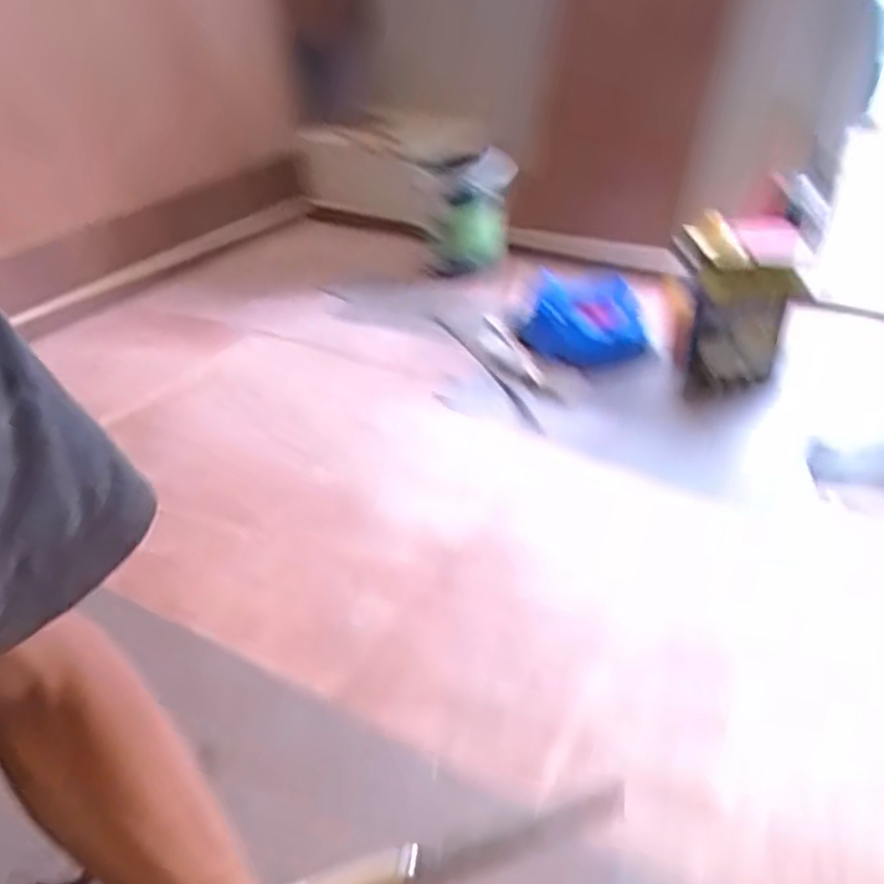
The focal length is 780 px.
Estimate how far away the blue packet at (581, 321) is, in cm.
142.3
